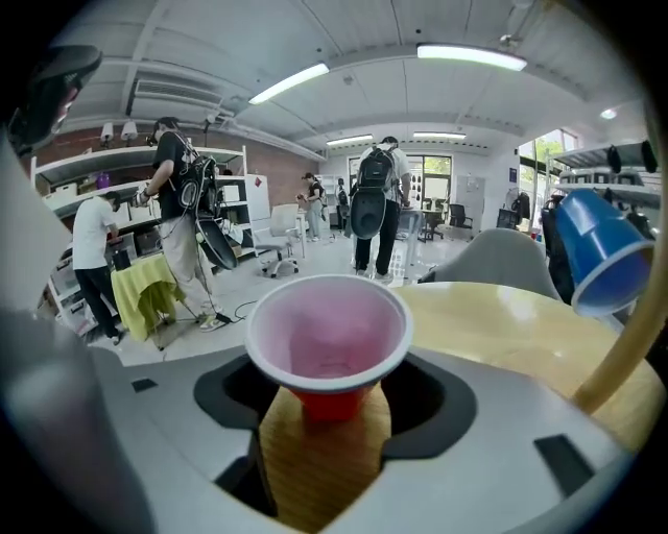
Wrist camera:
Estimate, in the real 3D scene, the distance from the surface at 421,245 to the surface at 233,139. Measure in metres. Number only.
4.733
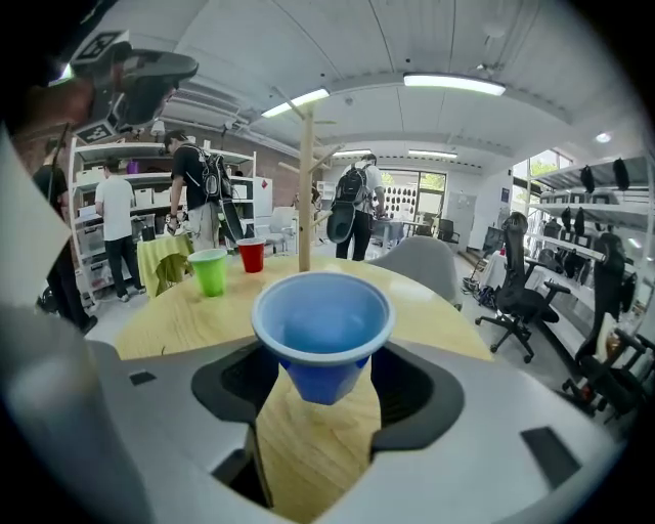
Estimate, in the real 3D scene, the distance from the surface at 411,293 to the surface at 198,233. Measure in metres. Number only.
1.644
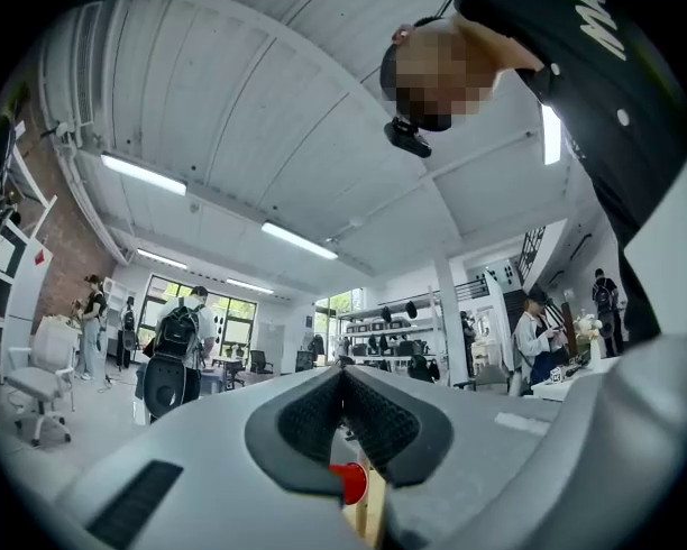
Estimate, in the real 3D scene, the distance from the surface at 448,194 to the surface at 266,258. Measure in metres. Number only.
3.466
